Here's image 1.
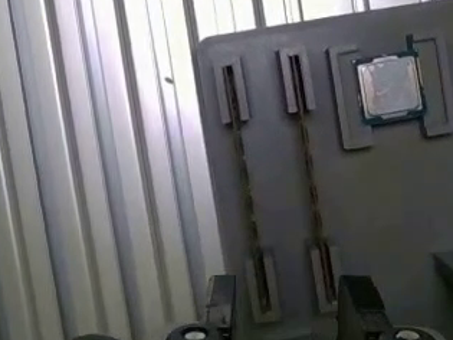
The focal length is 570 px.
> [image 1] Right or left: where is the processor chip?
right
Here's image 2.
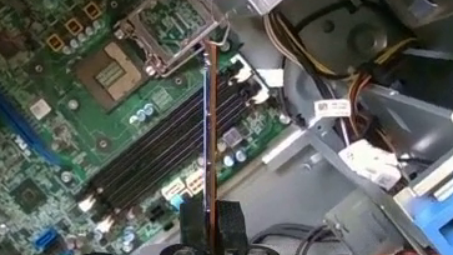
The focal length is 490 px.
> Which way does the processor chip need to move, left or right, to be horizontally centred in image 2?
right
